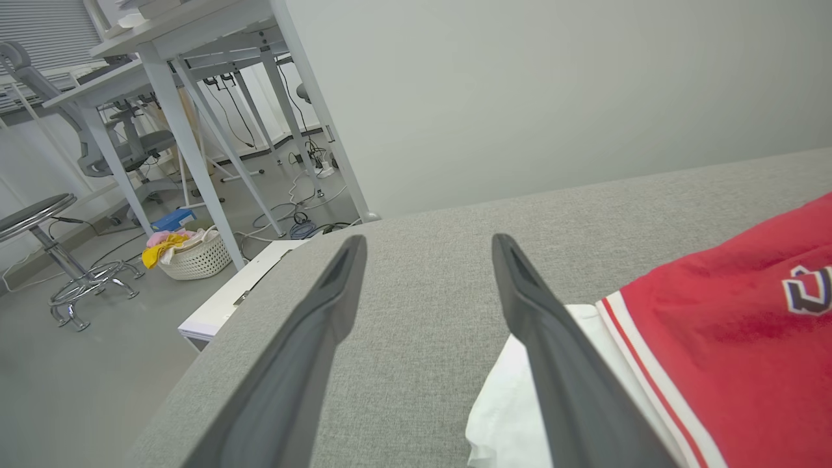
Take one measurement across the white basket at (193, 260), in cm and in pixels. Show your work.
Physical span ~ 12.1 cm
Opposite edges: (189, 249), (201, 278)
Apparent span = sqrt((201 - 189)**2 + (278 - 249)**2) = 31 px
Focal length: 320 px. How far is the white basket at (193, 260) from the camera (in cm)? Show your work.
Distance from the camera = focal length * physical span / apparent span = 320 * 12.1 / 31 = 124.9 cm
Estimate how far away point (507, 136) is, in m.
0.585
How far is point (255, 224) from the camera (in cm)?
155.8
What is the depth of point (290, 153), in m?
2.637
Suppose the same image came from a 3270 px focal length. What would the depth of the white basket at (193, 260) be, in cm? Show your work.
Distance from the camera = focal length * physical span / apparent span = 3270 * 12.1 / 31 = 1276.4 cm
